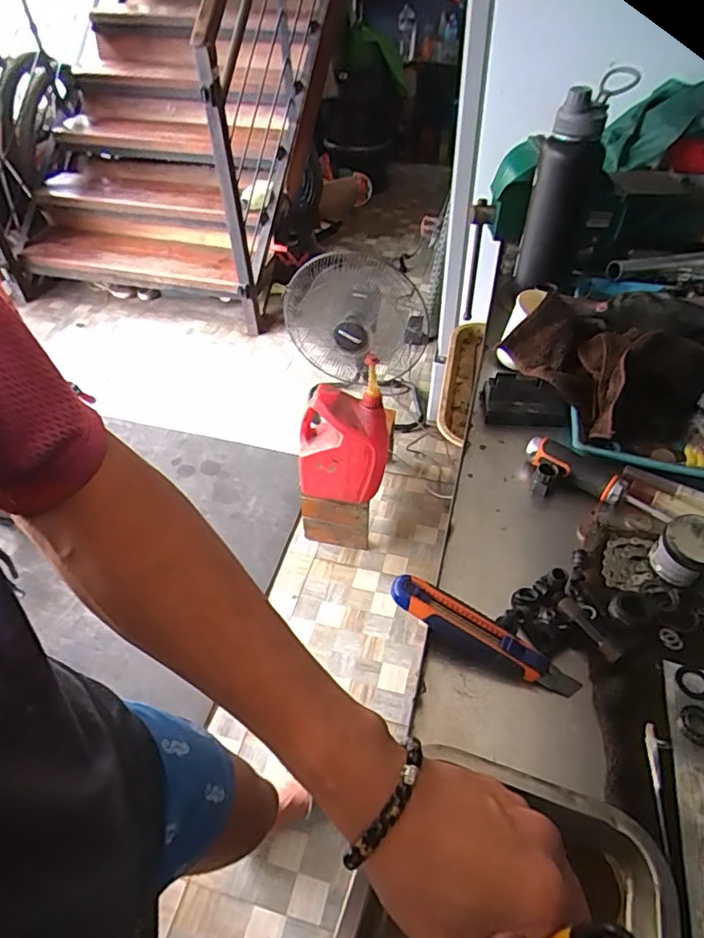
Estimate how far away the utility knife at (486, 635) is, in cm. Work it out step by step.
Opposite edges: (391, 583), (574, 694)
Physical size across the view ≈ 18.5 cm
Size in the image = √((574 - 391)² + (694 - 583)²) = 214 px
Focal length ≈ 570 px
Depth = focal length · physical size / size in the image = 570 · 18.5 / 214 = 49.3 cm
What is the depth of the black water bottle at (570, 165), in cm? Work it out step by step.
Opposite edges: (606, 73), (523, 290)
Physical size across the view ≈ 36.1 cm
Size in the image = √((606 - 523)² + (290 - 73)²) = 232 px
Depth = focal length · physical size / size in the image = 570 · 36.1 / 232 = 88.7 cm
